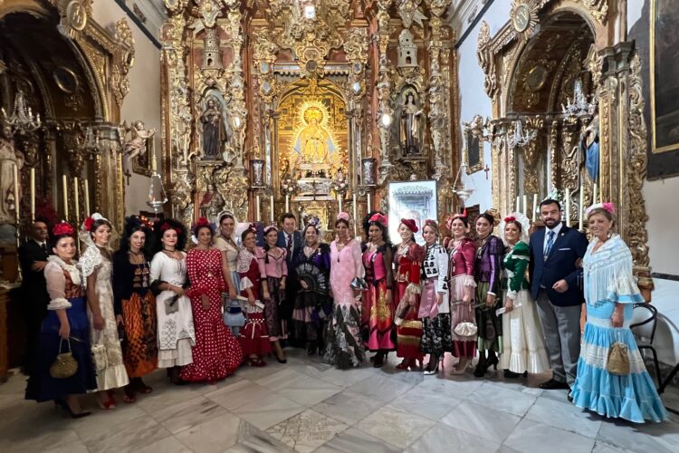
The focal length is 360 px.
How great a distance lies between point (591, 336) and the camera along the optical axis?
3041 millimetres

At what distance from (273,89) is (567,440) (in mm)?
10042

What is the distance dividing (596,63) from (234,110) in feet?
27.1

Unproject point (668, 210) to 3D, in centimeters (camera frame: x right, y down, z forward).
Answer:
(325, -16, 356)

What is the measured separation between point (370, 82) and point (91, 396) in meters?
9.64

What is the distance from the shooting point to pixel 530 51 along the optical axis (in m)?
6.27

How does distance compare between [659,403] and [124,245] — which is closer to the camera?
[659,403]

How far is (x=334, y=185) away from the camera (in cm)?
1058

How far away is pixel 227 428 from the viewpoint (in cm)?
300

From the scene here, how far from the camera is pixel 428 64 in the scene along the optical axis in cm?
1015

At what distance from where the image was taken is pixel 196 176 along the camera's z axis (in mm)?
9844

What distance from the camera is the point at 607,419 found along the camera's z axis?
9.82 ft

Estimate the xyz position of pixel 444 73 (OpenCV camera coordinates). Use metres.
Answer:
(2.89, -4.21, 9.94)

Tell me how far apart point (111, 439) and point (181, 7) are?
10.2 meters

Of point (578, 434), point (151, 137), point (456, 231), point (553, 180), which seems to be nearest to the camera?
point (578, 434)

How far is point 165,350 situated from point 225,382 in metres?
0.74

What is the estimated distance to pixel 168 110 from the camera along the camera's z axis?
9.65 m

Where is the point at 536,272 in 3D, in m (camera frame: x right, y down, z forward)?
(1.98, 0.46, 3.63)

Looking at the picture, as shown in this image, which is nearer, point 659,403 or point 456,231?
point 659,403

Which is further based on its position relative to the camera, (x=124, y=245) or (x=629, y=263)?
(x=124, y=245)

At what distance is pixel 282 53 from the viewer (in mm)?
10500

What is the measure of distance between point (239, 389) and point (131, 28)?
8.23 m

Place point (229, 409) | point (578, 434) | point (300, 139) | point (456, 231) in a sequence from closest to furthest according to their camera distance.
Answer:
point (578, 434)
point (229, 409)
point (456, 231)
point (300, 139)
